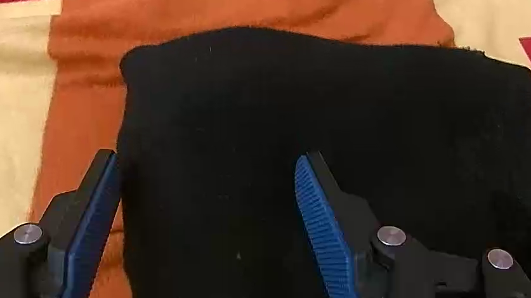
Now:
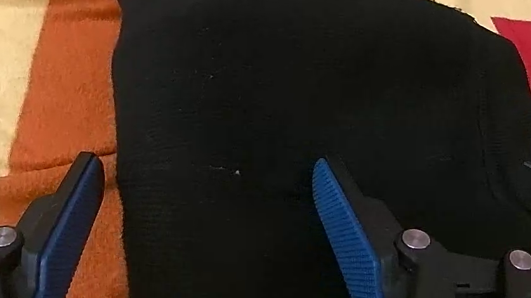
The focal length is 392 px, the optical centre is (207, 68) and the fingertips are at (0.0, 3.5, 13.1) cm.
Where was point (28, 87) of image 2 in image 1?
[41, 162]
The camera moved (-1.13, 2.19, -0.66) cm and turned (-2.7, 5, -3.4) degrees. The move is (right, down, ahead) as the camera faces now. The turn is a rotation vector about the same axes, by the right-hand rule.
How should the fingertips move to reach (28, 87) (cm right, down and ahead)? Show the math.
Same point in image 1: (41, 162)
Lens distortion: too large to triangulate
Depth by eye ≈ 16.6 cm
Right of the camera ≈ -8.2 cm
Down from the camera ≈ 0.9 cm
Offset = (right, down, depth) − fingertips = (-8.2, 0.9, 16.6) − (0.0, 3.5, 13.1) = (-8.2, -2.6, 3.5) cm
Would the fingertips close on that exact spot? no
